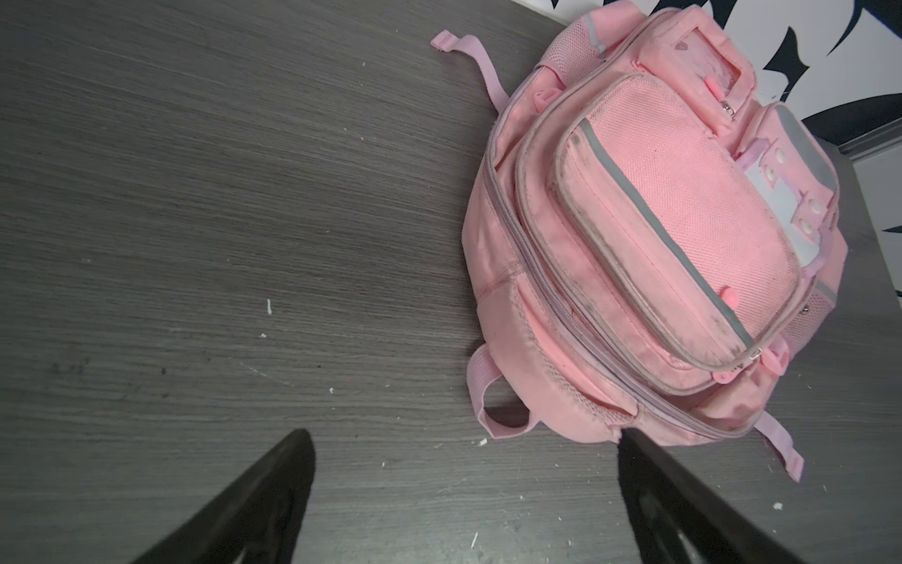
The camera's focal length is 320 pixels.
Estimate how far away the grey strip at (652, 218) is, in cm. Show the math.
Real span ≈ 21.0 cm
Edges: (579, 123), (751, 346)
Span in pixels = sqrt((751 - 579)^2 + (346 - 123)^2) = 282 px
Distance from the camera = focal length * real span / span in pixels = 320 * 21.0 / 282 = 23.8 cm
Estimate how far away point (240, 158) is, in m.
0.235
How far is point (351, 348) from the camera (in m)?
0.224
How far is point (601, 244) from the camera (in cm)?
22.9
